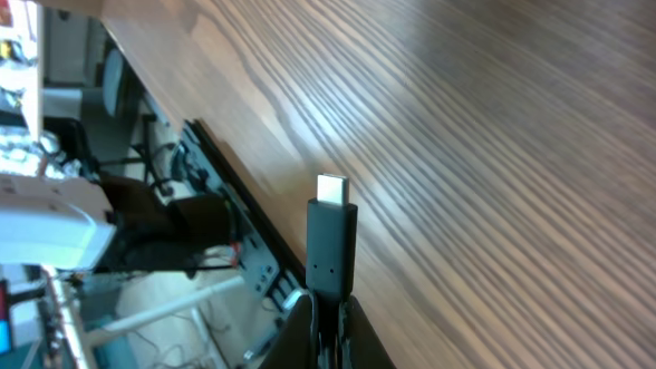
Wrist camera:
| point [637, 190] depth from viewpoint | 18.6 cm |
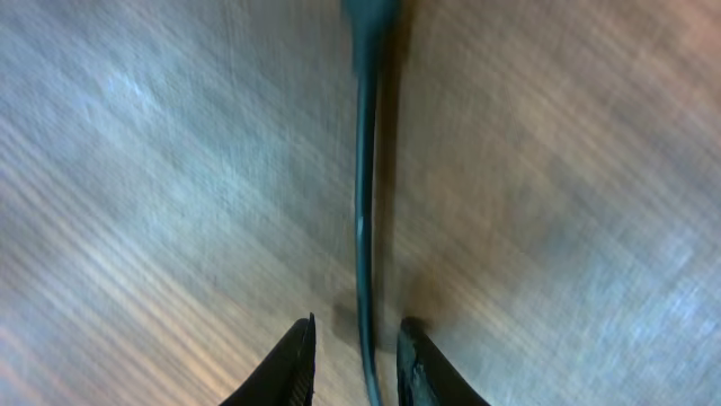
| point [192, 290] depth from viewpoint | 11.3 cm |
